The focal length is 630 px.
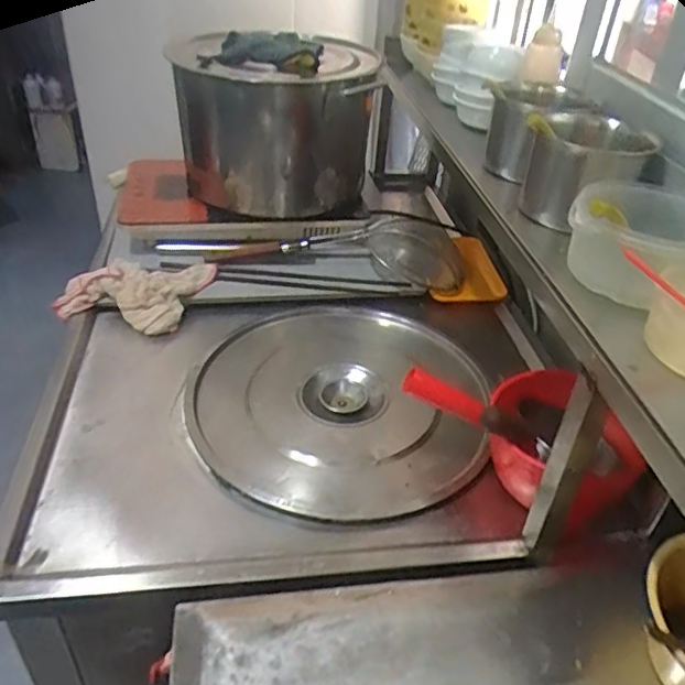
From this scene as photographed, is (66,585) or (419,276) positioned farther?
(419,276)

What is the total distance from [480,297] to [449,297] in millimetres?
55

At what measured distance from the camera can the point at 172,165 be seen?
147.8 centimetres

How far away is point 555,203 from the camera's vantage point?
68.5cm

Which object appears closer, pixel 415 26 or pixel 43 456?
pixel 43 456

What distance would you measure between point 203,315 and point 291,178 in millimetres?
308

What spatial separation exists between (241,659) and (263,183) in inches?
33.82

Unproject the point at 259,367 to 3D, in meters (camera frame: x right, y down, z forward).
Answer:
(-0.115, 0.034, 0.865)

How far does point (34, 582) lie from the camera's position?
23.03 inches

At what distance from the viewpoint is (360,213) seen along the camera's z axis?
1.130 metres

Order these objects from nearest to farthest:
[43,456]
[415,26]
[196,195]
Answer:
[43,456], [415,26], [196,195]

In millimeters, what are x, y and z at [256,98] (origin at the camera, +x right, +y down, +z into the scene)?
(-131, -369, 947)

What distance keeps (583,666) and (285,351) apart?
1.876 feet

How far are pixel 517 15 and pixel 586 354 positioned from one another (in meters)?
0.864

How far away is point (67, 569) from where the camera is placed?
0.621m

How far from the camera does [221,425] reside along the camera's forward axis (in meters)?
0.769

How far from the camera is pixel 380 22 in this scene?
1.763 meters

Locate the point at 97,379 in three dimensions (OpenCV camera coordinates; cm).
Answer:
(-37.5, 5.6, 95.8)

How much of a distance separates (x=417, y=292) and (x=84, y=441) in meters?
0.555

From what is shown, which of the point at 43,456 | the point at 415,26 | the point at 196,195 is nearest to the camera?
the point at 43,456

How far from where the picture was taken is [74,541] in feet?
2.101

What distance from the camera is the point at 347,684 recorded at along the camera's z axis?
505 mm

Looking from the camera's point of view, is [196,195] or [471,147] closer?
[471,147]
